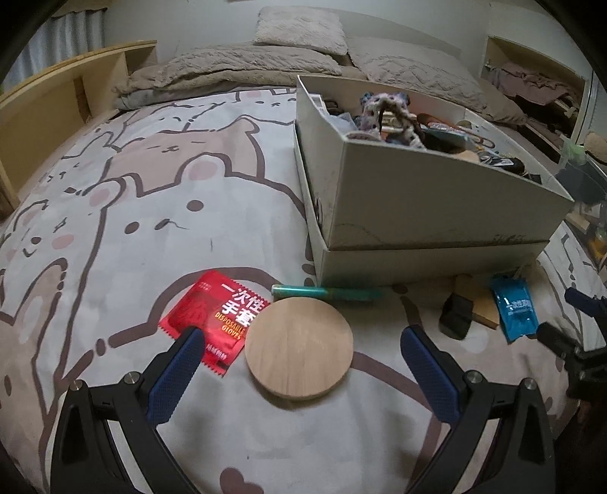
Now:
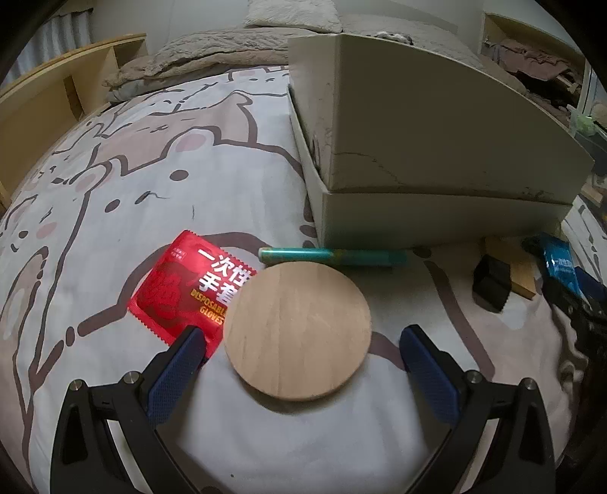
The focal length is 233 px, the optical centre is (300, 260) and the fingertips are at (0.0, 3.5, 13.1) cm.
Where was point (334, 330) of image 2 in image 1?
[326, 349]
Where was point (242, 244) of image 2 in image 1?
[256, 278]
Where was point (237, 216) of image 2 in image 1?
[250, 252]
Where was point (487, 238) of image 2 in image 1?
[458, 277]
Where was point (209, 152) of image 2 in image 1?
[222, 184]
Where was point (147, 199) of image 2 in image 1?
[167, 227]
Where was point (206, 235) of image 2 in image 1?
[224, 268]
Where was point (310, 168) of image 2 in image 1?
[312, 215]
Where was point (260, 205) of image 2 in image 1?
[269, 243]
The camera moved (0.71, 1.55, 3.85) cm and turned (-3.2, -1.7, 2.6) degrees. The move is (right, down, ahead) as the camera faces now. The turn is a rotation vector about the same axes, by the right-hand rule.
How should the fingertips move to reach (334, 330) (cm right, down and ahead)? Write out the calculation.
In image 1: (326, 349)
Lens distortion: small
Without the rotation = (326, 349) rotated by (3.2, 1.7, -2.6) degrees = (336, 333)
Shift in y = 333 - 330 = 3 px, too small to triangulate
Estimated depth ≈ 9.3 cm
Right of the camera = (x - centre x) · depth / focal length = (334 - 300) · 9.3 / 233 = 1.4 cm
Down from the camera = (y - centre y) · depth / focal length = (330 - 260) · 9.3 / 233 = 2.8 cm
Offset = (right, down, depth) - fingertips = (1.4, 2.8, 9.3) - (0.0, 3.5, 13.1) = (1.4, -0.7, -3.8) cm
Would the fingertips close on that exact spot? maybe
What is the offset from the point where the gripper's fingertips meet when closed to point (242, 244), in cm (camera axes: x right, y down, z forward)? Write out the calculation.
In image 1: (256, 278)
Lens distortion: small
Without the rotation = (256, 278) rotated by (3.2, 1.7, -2.6) degrees = (264, 267)
Shift in y = 267 - 244 = 23 px
Pixels from centre = 267 - 260 = 7 px
Depth = (focal length · move down - pixels from centre · move ahead) / shift = (233 · 1.55 - 7 · 3.85) / 23 = (361.15 - 26.95) / 23 = 334.2 / 23 = 14.5 cm
Right of the camera = (x - centre x) · depth / focal length = (242 - 300) · 14.5 / 233 = -3.6 cm
Down from the camera = (y - centre y) · depth / focal length = (244 - 260) · 14.5 / 233 = -1.0 cm
Offset = (right, down, depth) - fingertips = (-3.6, -1.0, 14.5) - (0.0, 3.5, 13.1) = (-3.6, -4.5, 1.4) cm
Would the fingertips close on that exact spot? no
